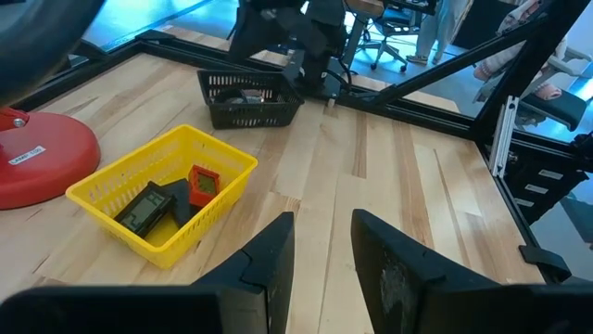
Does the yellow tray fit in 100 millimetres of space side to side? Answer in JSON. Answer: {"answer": false}
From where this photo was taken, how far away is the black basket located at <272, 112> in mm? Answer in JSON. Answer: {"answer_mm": 486}
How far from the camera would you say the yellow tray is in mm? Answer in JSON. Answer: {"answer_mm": 354}
